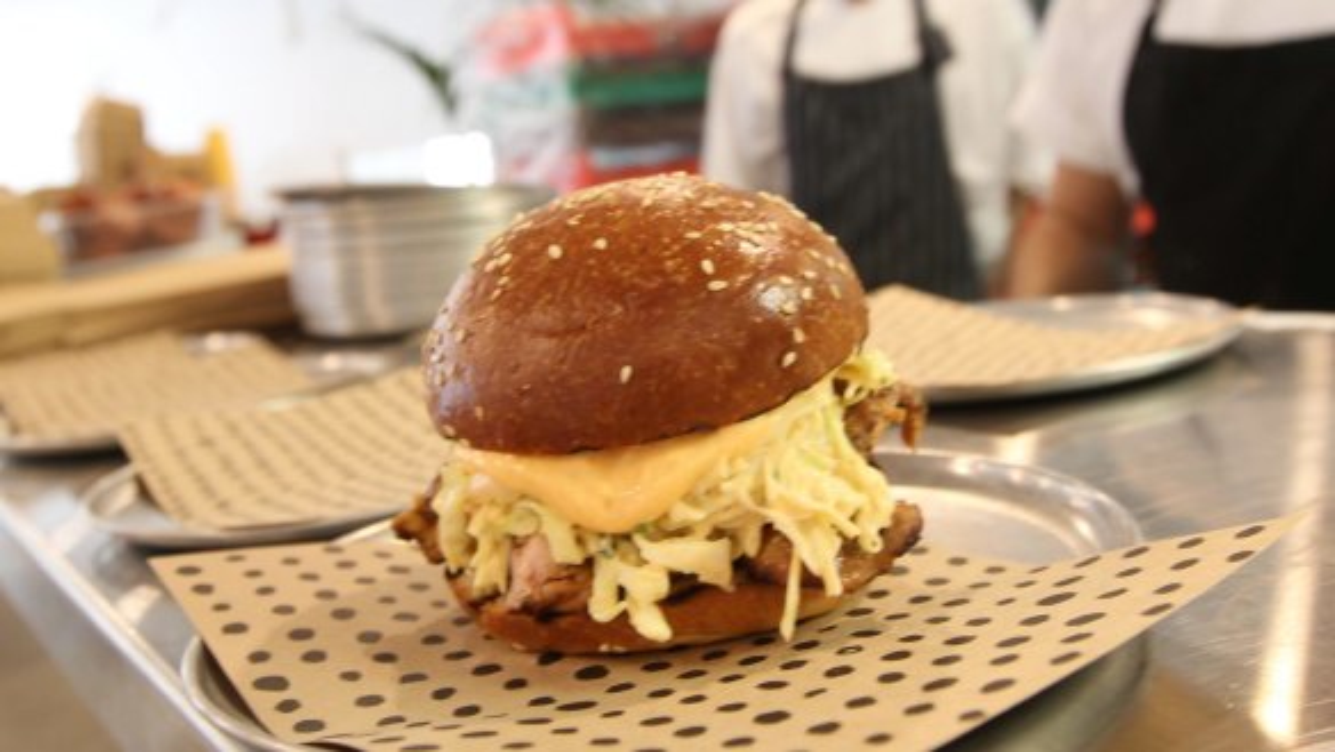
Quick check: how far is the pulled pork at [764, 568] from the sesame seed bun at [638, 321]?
That's roughly 2.6 inches.
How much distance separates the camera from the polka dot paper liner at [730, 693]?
Approximately 18.4 inches.
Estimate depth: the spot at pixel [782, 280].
The spot at pixel [782, 280] sits about 20.1 inches away.
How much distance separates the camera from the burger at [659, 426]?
About 19.5 inches.
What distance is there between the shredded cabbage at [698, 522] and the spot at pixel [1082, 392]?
Estimated: 9.9 inches.
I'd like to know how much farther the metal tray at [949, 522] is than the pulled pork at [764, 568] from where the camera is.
My estimate is 3.8 inches.
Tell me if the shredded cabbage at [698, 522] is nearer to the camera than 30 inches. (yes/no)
yes
